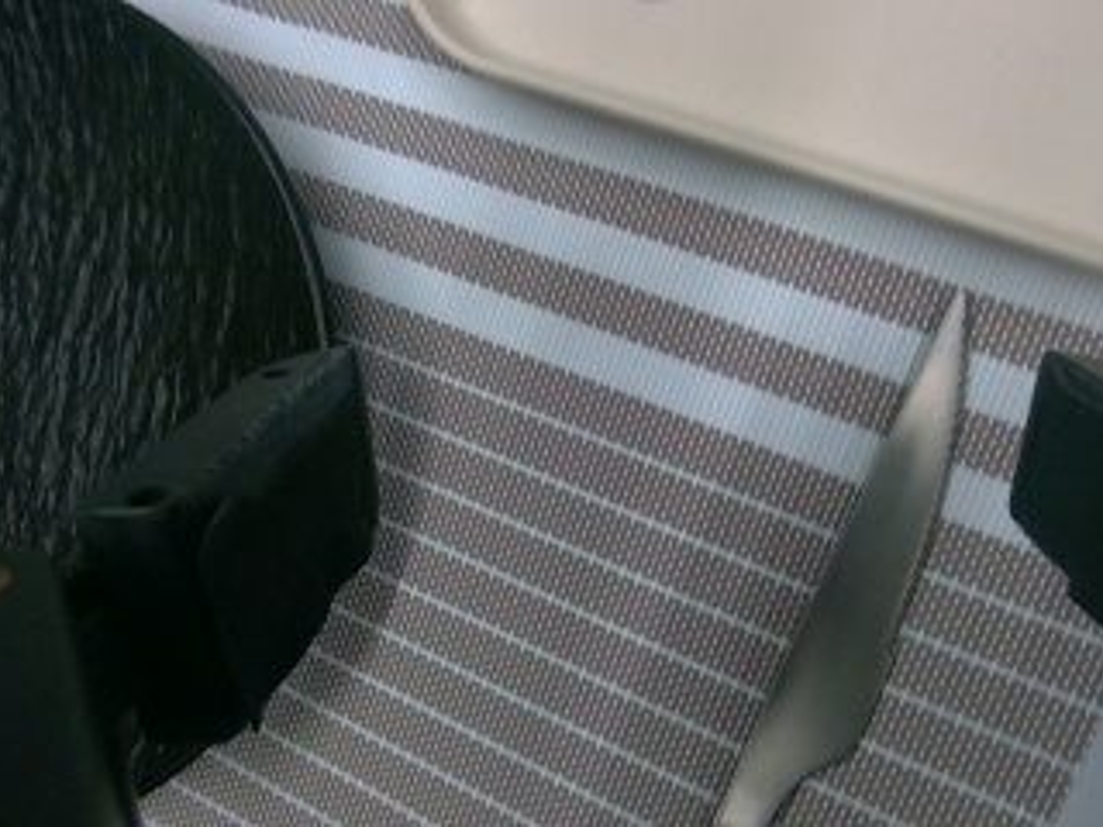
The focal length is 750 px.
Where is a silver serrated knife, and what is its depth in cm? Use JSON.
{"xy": [811, 725], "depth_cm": 16.0}
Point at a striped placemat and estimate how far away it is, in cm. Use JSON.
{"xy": [639, 315], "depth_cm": 16.9}
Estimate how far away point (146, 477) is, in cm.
6.6
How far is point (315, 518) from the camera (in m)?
0.082
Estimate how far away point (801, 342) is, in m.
0.161
